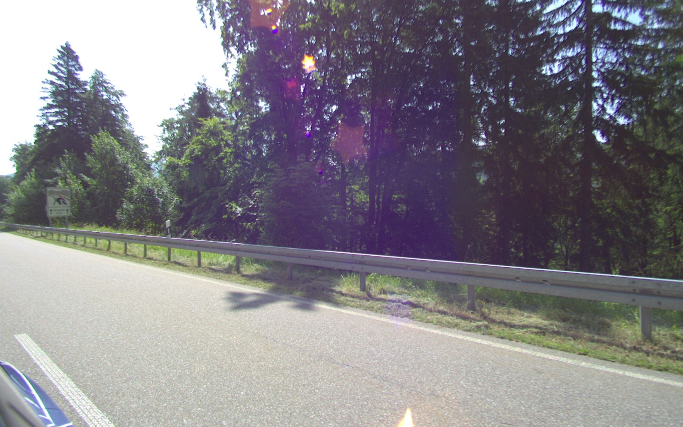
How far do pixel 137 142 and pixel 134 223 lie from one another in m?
44.8

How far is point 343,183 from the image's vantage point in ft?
76.5

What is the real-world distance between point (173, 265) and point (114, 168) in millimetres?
38073

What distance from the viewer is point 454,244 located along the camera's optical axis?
22594mm

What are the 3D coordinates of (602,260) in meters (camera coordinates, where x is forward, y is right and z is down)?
(23.88, 16.35, 2.84)

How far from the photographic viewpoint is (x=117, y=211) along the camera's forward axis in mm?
39394

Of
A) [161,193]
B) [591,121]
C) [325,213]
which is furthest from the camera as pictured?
[161,193]

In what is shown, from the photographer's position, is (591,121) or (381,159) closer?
(591,121)

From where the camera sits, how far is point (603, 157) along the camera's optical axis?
1918 cm

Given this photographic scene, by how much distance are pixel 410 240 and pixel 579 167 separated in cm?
998

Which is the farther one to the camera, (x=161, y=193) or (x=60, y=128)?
(x=60, y=128)

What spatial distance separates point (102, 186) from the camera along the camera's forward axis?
4091cm

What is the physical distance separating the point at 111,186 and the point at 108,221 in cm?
377

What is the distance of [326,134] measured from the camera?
935 inches

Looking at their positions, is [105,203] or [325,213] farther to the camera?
[105,203]

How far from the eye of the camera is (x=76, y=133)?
52.9 meters

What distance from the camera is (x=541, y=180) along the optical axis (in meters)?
20.5

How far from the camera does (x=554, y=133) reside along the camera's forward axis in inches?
1047

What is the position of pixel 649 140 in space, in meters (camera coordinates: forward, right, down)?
(21.06, 16.97, -3.90)

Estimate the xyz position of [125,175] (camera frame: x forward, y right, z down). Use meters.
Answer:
(40.58, -23.99, -4.15)

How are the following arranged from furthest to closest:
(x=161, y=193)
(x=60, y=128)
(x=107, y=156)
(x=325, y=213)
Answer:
(x=60, y=128) > (x=107, y=156) > (x=161, y=193) > (x=325, y=213)

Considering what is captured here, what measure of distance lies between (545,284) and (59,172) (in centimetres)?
5516

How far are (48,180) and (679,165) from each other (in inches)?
2464
